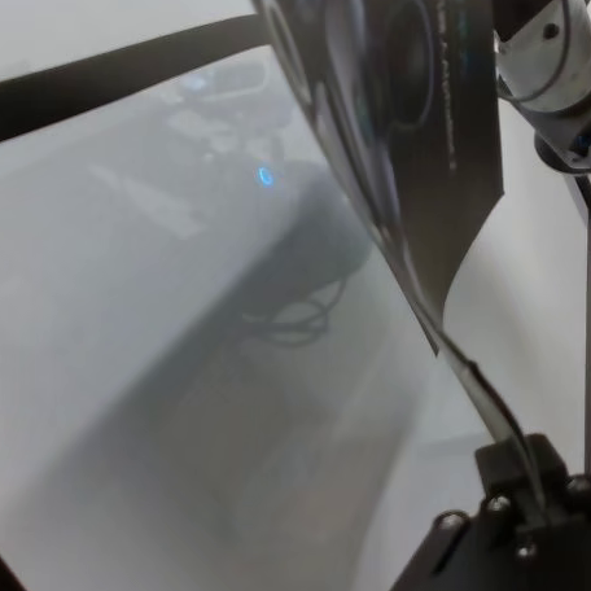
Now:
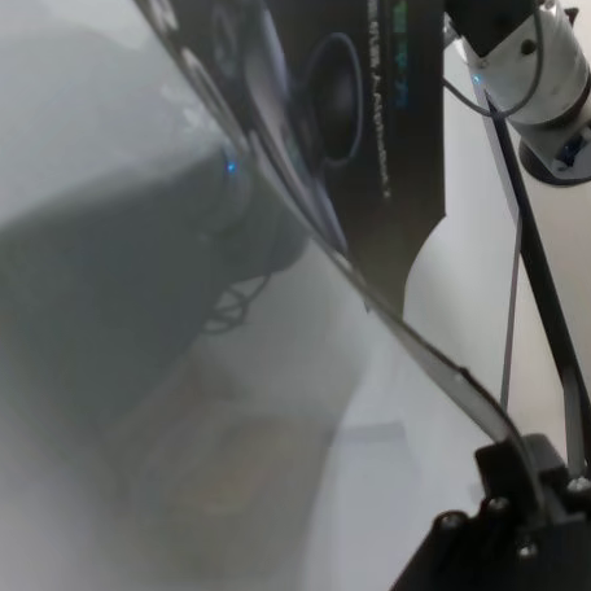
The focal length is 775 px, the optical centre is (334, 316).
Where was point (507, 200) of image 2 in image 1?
[575, 200]
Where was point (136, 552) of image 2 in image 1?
out of view
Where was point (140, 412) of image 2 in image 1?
[230, 478]
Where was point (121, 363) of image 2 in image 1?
[208, 435]
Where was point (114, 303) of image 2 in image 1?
[198, 381]
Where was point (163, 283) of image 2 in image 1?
[240, 353]
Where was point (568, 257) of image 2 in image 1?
out of view
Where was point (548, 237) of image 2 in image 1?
out of view
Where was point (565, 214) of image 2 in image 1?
out of view
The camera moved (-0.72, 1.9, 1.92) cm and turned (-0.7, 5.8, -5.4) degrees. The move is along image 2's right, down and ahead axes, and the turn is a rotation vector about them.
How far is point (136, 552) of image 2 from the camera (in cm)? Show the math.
In image 1: out of view, so can't triangulate
Depth ≈ 25.2 cm
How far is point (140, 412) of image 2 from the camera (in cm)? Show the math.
In image 1: (230, 478)
Lens distortion: small
Corrected for the turn = (230, 478) rotated by (0.7, -5.8, 5.4) degrees = (134, 457)
Disparity in y = 457 − 412 = 45 px
Pixels from centre = 457 − 316 = 141 px
Depth = (focal length × move down − pixels from centre × move ahead) / disparity = (775 × 1.9 − 141 × 1.92) / 45 = (1472.5 − 270.72) / 45 = 1201.78 / 45 = 26.7 cm
